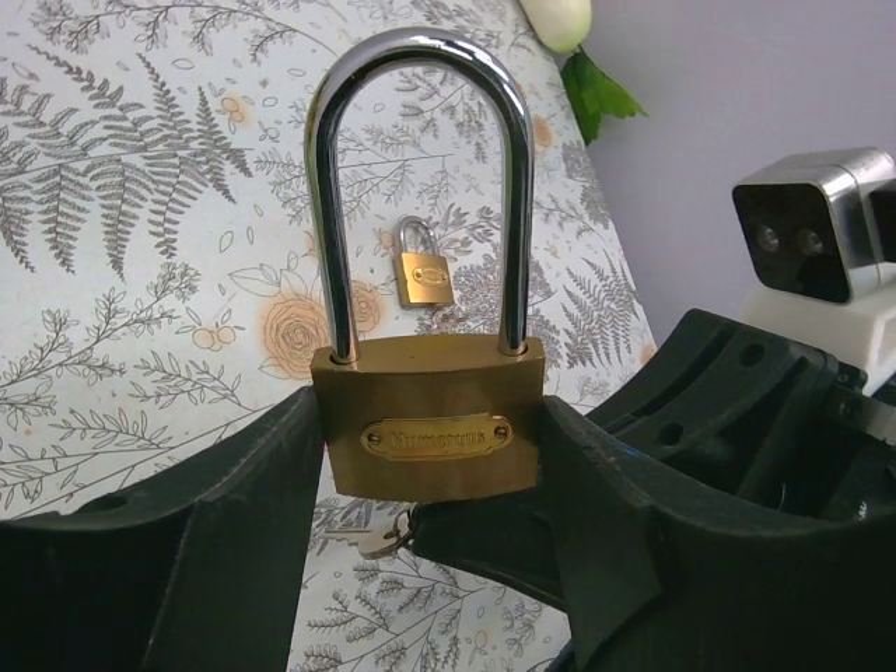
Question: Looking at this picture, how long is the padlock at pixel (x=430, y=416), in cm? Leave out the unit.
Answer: 10.6

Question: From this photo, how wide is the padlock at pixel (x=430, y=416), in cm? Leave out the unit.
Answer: 4.5

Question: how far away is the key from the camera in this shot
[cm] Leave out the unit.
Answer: 17.8

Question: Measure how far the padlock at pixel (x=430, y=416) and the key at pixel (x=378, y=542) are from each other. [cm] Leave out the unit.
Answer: 6.6

